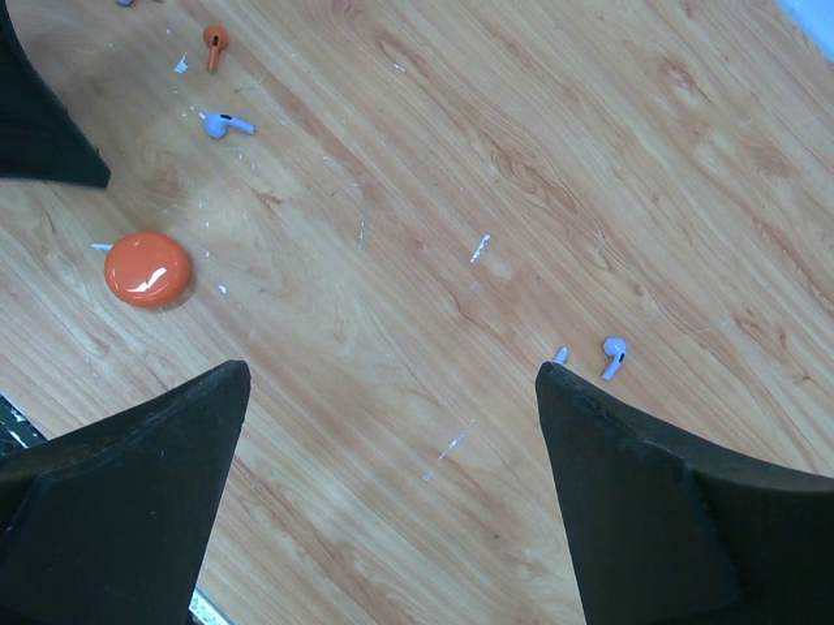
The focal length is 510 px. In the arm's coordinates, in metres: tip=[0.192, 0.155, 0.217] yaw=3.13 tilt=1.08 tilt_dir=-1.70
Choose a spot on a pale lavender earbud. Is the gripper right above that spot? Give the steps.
Pale lavender earbud: pixel (215, 123)
Where the gripper would land: (339, 395)
Gap right in the picture ≈ -0.091 m
Gap up in the picture ≈ 0.185 m
Picture right, in the arm's axes = (cos(yaw), sin(yaw)) = (cos(3.13), sin(3.13)) = (-1.000, 0.012)
Picture up, in the arm's axes = (-sin(yaw), cos(yaw)) = (-0.012, -1.000)
Move = gap right × picture right + gap up × picture up = -0.091 × (-1.000, 0.012) + 0.185 × (-0.012, -1.000) = (0.089, -0.186) m
Goal = tip + move = (0.192, 0.155) + (0.089, -0.186) = (0.281, -0.031) m
Length of the move = √(0.089² + (-0.186)²) = 0.206 m
Lined up (within 0.02 m)? 0.206 ≥ 0.02, so no
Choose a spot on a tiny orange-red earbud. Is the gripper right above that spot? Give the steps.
Tiny orange-red earbud: pixel (215, 38)
Where the gripper would land: (339, 395)
Gap right in the picture ≈ -0.097 m
Gap up in the picture ≈ 0.253 m
Picture right, in the arm's axes = (cos(yaw), sin(yaw)) = (cos(3.13), sin(3.13)) = (-1.000, 0.012)
Picture up, in the arm's axes = (-sin(yaw), cos(yaw)) = (-0.012, -1.000)
Move = gap right × picture right + gap up × picture up = -0.097 × (-1.000, 0.012) + 0.253 × (-0.012, -1.000) = (0.094, -0.254) m
Goal = tip + move = (0.192, 0.155) + (0.094, -0.254) = (0.286, -0.099) m
Length of the move = √(0.094² + (-0.254)²) = 0.271 m
Lined up (within 0.02 m)? 0.271 ≥ 0.02, so no
